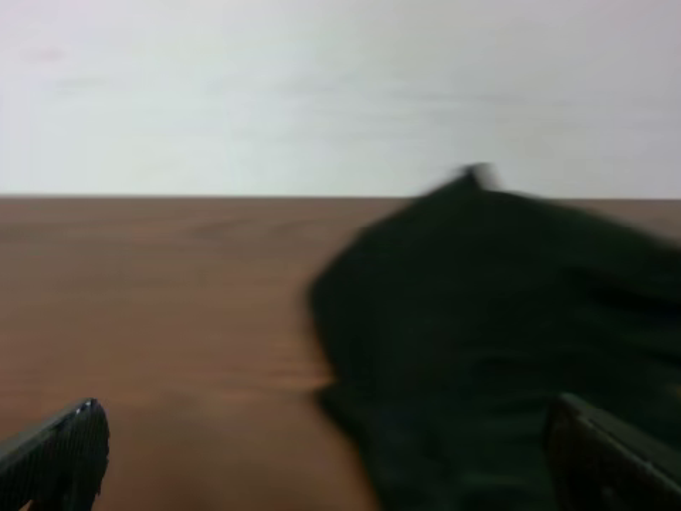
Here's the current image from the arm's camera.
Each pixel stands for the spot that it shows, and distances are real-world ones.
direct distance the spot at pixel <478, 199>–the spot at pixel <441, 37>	20.2 cm
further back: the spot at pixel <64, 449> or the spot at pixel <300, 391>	the spot at pixel <300, 391>
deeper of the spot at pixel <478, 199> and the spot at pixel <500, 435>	the spot at pixel <478, 199>
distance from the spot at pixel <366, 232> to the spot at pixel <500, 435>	29.1 cm
